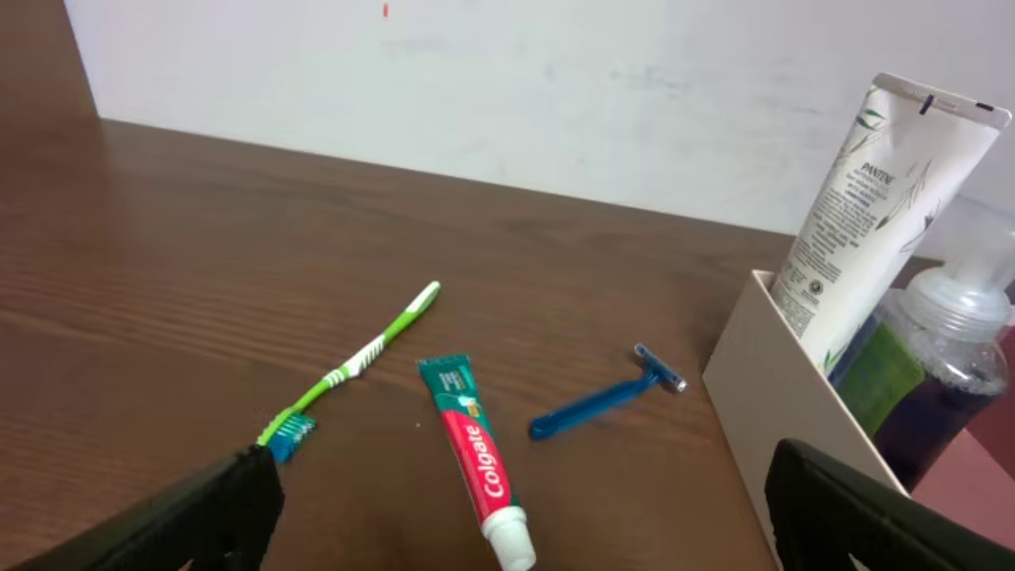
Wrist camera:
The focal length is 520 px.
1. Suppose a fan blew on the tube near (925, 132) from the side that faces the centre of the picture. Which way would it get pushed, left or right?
right
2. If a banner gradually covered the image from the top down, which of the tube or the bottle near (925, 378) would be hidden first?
the tube
